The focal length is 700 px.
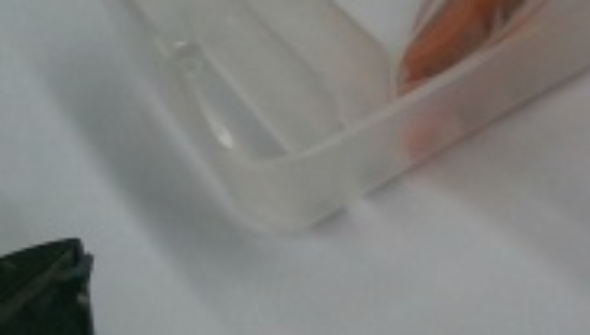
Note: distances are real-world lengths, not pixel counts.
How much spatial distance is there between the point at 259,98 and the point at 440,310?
130 mm

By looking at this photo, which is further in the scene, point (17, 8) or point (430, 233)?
point (17, 8)

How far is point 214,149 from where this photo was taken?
241 millimetres

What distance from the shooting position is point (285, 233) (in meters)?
0.259

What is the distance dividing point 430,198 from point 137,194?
0.115 meters

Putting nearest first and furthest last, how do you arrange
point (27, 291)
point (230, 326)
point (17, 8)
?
point (27, 291) → point (230, 326) → point (17, 8)

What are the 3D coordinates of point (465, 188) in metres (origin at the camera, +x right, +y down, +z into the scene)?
(0.065, 0.008, 0.263)

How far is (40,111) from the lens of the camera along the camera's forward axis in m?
0.324

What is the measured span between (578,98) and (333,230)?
121mm

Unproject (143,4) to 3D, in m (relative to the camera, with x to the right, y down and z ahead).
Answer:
(-0.064, -0.069, 0.315)

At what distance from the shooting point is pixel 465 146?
276 mm

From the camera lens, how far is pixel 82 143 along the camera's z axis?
0.306 metres

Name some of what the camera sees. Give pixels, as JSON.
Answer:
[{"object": "clear plastic bin", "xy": [336, 43]}]

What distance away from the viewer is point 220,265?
255mm

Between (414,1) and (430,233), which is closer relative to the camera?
(430,233)

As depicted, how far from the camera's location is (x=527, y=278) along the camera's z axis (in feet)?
0.765

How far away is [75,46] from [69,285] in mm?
288

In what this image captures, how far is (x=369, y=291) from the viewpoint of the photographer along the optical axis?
0.239 metres
